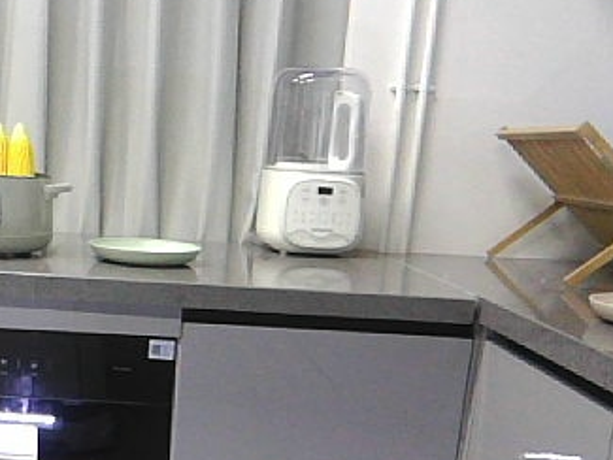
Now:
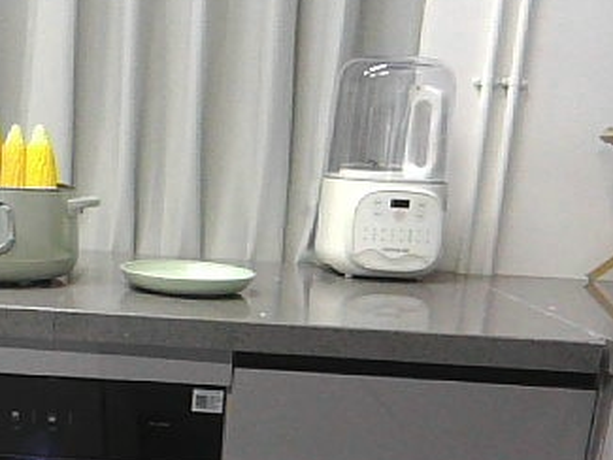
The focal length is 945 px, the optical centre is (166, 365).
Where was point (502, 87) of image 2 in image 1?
[414, 92]
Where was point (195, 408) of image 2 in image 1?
[151, 355]
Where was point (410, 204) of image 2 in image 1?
[333, 191]
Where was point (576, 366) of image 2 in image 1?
[454, 318]
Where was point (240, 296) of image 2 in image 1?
[189, 267]
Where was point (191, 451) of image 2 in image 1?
[149, 391]
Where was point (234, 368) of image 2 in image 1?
[183, 322]
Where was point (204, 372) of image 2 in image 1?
[158, 326]
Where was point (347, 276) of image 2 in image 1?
[282, 252]
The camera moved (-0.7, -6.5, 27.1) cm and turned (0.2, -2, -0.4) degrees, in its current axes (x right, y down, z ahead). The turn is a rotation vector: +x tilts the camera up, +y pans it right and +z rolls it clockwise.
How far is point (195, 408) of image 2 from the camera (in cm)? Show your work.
In image 1: (151, 355)
Lens distortion: small
With the camera's turn undone = (151, 355) rotated by (-0.2, 2, 0.4) degrees = (184, 358)
Shift in y = 358 - 408 = -50 px
Pixels from centre = 358 - 365 = -7 px
Depth = (focal length · move down - pixels from centre · move ahead) / shift = (945 · (-6.5) - (-7) · 27.1) / (-50) = (-6142.5 - (-189.7)) / (-50) = -5952.8 / (-50) = 119.1 cm
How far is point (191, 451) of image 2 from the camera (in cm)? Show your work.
In image 1: (149, 391)
Lens distortion: small
With the camera's turn undone = (149, 391) rotated by (-0.2, 2, 0.4) degrees = (182, 394)
Shift in y = 394 - 451 = -57 px
Pixels from centre = 394 - 365 = 29 px
Depth = (focal length · move down - pixels from centre · move ahead) / shift = (945 · (-6.5) - 29 · 27.1) / (-57) = (-6142.5 - 785.9) / (-57) = -6928.4 / (-57) = 121.6 cm
